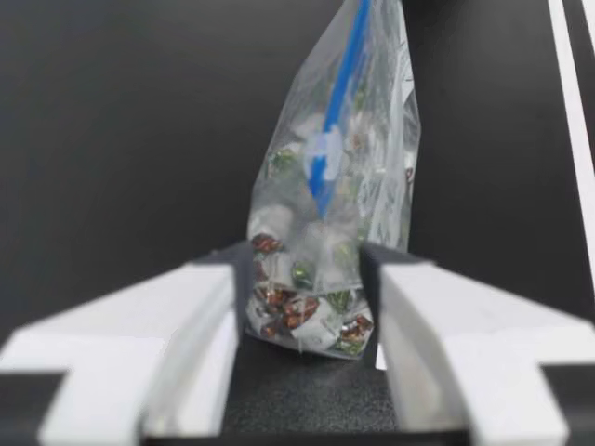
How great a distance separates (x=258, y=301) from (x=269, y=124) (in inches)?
5.19

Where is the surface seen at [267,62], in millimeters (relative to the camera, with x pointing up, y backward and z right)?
(108, -407, -33)

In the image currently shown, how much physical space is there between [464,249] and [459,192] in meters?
0.041

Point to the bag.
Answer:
[325,214]

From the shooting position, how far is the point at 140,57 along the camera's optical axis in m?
0.402

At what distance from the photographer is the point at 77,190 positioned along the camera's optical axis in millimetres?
330

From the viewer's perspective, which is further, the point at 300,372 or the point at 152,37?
the point at 152,37

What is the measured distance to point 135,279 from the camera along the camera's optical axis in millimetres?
300

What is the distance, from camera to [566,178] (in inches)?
14.50

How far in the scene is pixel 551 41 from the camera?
1.483ft

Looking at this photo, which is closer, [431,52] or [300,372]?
[300,372]

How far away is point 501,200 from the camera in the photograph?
1.155 ft

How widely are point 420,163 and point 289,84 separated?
0.340 ft

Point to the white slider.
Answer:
(325, 153)

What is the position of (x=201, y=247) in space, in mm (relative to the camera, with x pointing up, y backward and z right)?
(-15, -313, -60)

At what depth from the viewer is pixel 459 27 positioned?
1.474ft

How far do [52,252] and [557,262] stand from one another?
0.889ft

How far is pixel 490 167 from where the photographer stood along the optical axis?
0.367 m
